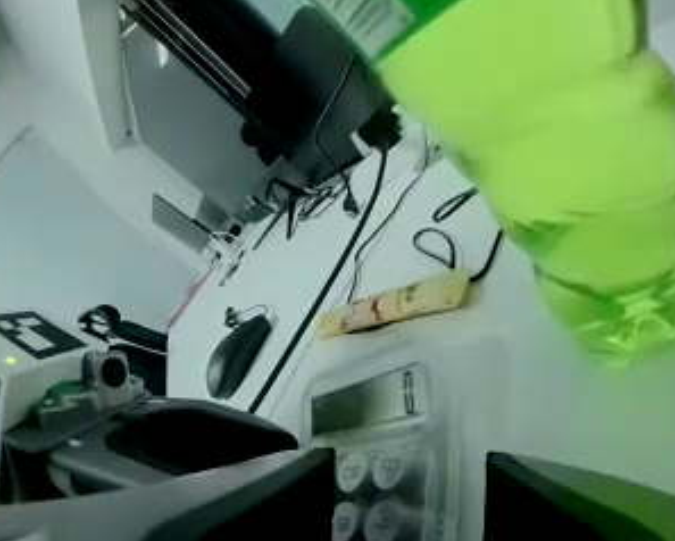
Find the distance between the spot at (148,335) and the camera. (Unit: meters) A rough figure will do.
About 1.6 m.

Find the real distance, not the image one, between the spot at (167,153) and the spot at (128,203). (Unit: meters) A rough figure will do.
About 1.6 m.

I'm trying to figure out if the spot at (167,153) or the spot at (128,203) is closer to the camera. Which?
The spot at (167,153).

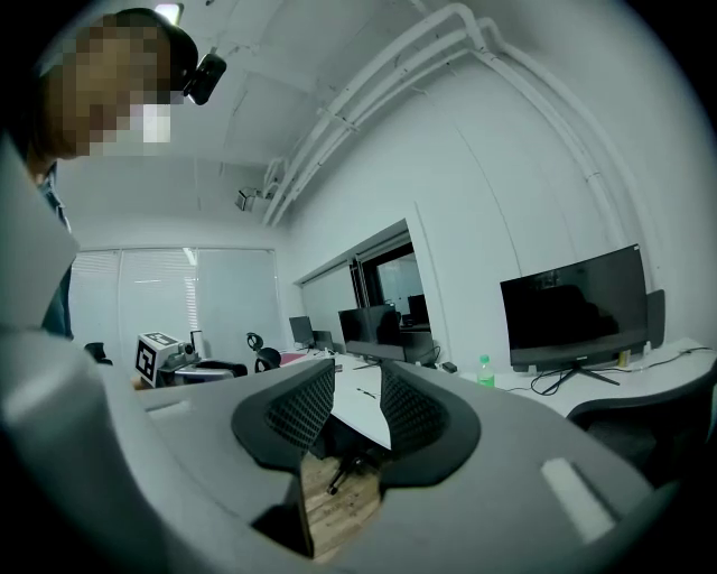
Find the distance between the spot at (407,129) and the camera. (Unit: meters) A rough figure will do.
About 1.0 m.

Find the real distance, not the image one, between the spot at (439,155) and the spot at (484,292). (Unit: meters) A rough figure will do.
About 0.9 m.

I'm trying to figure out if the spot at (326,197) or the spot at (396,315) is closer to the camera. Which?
The spot at (396,315).

